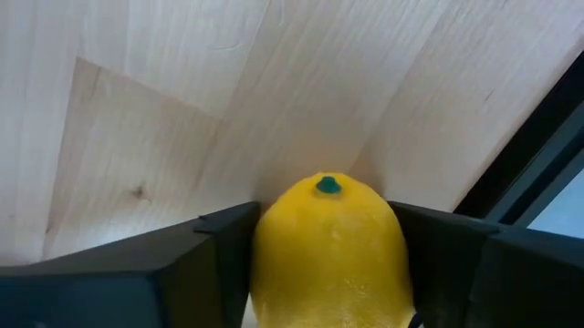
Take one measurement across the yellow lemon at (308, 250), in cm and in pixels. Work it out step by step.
Actual size: about 4.3 cm
Opposite edges: (254, 250), (406, 250)
Size in the image = 406 - 254 = 152 px
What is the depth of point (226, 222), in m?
0.072
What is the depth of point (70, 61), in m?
0.081
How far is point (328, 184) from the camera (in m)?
0.086
